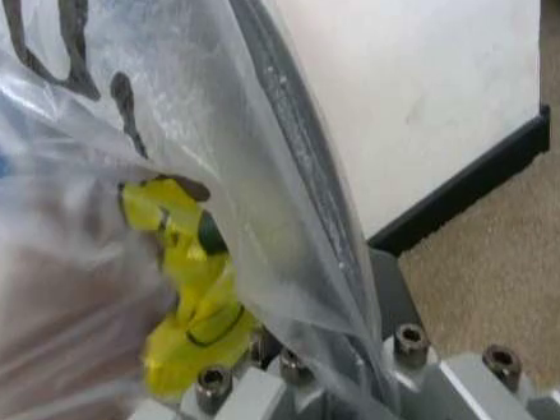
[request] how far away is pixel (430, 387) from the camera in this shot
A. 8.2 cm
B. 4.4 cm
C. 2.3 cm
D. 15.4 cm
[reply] A
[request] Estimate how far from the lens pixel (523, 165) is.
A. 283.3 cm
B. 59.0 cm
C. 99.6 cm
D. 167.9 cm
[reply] B
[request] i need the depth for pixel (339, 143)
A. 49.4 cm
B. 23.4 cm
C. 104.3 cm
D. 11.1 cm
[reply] A
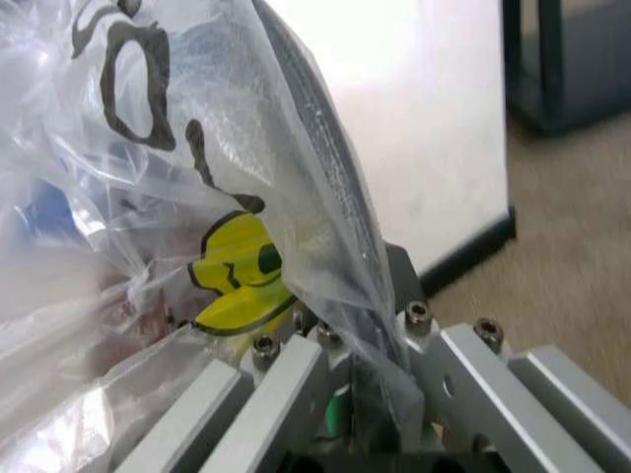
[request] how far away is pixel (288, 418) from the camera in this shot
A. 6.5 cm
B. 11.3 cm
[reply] A
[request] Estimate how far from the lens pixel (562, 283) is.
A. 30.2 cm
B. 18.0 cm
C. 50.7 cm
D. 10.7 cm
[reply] C
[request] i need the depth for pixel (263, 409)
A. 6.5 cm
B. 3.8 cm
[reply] A
